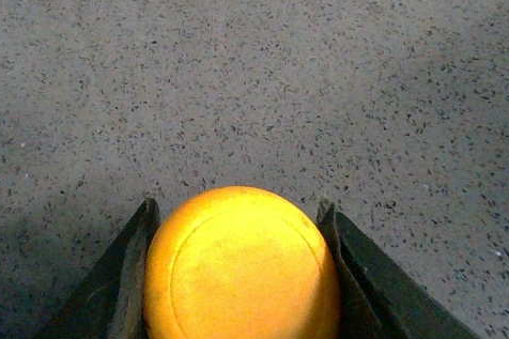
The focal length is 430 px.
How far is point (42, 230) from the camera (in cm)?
17.0
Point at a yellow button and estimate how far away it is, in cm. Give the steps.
Location: (242, 295)
Edges: (145, 280), (337, 280)
Apparent size = 337 - 145 = 192 px
Real size: about 3.6 cm
Depth = focal length * real size / apparent size = 430 * 3.6 / 192 = 8.1 cm
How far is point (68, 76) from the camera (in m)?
0.21
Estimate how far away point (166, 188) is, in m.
0.18
